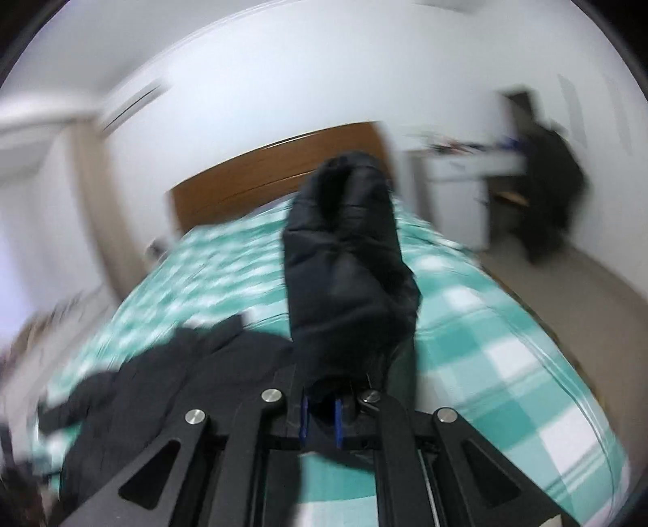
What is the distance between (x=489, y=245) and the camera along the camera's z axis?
5.652 feet

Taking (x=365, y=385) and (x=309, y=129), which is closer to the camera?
(x=365, y=385)

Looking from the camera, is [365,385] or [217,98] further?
[217,98]

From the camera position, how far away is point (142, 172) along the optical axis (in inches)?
69.36

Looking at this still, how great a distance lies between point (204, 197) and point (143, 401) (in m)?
1.801

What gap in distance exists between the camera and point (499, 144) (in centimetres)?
161.6

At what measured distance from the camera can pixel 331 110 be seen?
160.4 centimetres

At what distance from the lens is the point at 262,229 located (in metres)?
1.458

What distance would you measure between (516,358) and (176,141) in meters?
2.449

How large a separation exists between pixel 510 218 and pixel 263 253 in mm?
2051

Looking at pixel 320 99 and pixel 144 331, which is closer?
pixel 144 331

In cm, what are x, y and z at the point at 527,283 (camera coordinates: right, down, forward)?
(139.2, 2.1, 124.9)

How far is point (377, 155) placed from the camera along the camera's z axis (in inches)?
65.29

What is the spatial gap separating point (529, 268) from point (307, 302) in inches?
79.06

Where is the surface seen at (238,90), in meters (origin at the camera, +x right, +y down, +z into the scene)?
(-0.649, -1.517, 1.505)

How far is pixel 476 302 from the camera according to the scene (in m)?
0.438

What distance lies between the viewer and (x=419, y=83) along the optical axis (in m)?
1.473

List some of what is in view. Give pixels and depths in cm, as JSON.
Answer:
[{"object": "smeared headboard", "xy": [250, 183], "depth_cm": 174.7}, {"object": "bed", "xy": [506, 344], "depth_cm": 32.3}]
